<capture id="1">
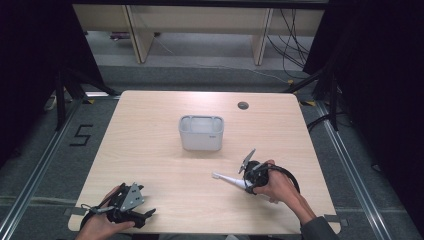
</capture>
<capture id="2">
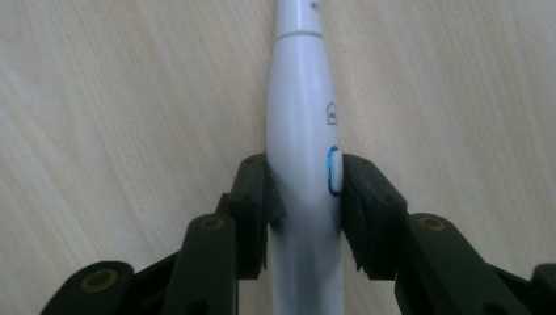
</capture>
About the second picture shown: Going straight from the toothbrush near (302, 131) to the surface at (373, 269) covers 4.2 cm.
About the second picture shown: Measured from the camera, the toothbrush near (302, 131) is 8.3 cm away.
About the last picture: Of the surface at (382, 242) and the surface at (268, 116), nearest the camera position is the surface at (382, 242).
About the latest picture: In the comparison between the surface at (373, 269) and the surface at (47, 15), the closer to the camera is the surface at (373, 269).
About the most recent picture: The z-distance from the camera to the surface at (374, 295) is 12.2 cm.
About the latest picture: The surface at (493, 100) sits 11.1 cm from the camera.
